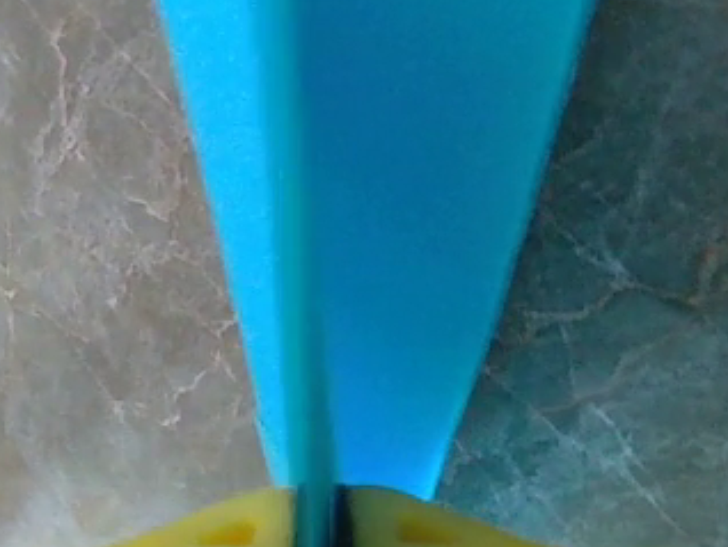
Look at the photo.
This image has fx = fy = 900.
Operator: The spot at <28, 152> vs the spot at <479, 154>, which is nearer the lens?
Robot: I'd say the spot at <479, 154>.
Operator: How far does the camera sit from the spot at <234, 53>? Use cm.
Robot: Looks like 12.6 centimeters.
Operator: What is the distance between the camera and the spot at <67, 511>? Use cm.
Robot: The spot at <67, 511> sits about 30.0 centimeters away.
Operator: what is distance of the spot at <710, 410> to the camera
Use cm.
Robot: Looks like 10.6 centimeters.
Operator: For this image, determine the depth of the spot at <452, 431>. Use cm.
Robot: The spot at <452, 431> sits about 13.6 centimeters away.
